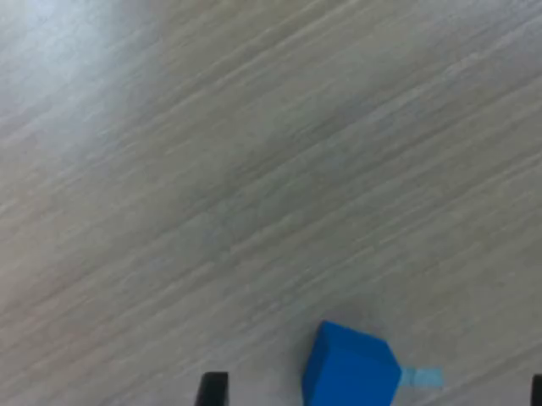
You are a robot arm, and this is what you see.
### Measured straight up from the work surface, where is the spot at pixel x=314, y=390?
It's 2.3cm up.

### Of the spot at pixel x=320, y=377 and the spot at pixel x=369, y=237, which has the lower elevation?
The spot at pixel x=369, y=237 is lower.

